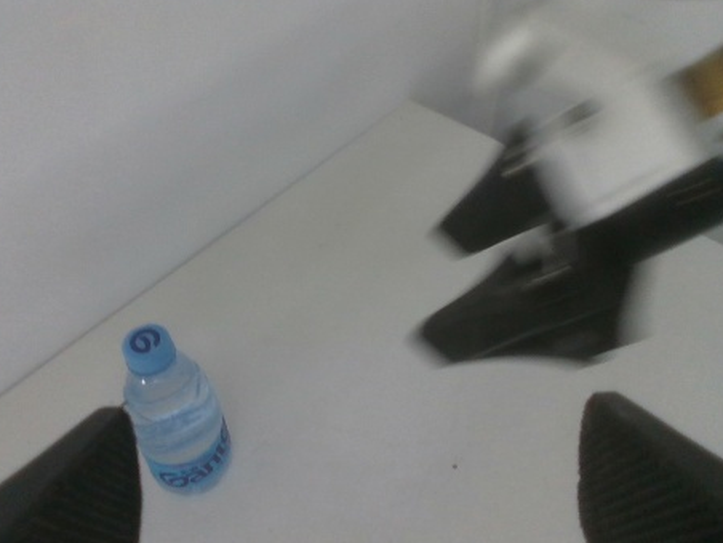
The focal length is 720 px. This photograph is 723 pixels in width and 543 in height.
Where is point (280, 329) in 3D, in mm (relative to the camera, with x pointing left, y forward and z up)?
(77, 683, -55)

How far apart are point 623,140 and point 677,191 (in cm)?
2.8

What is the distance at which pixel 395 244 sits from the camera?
75.3 centimetres

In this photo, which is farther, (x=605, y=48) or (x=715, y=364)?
(x=715, y=364)

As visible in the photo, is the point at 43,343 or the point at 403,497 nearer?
the point at 403,497

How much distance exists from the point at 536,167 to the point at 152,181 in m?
0.432

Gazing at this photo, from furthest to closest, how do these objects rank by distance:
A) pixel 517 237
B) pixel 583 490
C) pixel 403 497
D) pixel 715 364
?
1. pixel 715 364
2. pixel 403 497
3. pixel 517 237
4. pixel 583 490

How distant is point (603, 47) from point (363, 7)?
578mm

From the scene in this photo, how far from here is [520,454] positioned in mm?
587

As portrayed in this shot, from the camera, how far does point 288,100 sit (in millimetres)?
740

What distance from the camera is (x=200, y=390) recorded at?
508 mm

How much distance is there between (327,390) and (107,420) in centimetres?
53.6

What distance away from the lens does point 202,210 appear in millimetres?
716

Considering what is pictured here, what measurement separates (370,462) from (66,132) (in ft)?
1.161

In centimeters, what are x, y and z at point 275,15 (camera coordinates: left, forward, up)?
(7.9, 66.9, 23.7)

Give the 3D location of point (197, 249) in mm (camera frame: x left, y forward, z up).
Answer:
(168, 738, 23)

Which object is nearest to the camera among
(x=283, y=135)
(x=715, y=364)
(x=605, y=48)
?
(x=605, y=48)

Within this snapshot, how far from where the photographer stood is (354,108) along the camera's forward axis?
32.87 inches

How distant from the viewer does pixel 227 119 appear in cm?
68.4

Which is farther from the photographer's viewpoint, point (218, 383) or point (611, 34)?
point (218, 383)

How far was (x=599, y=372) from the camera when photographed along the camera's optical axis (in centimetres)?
63.6

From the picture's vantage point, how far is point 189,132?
654 mm

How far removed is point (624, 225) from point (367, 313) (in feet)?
1.484
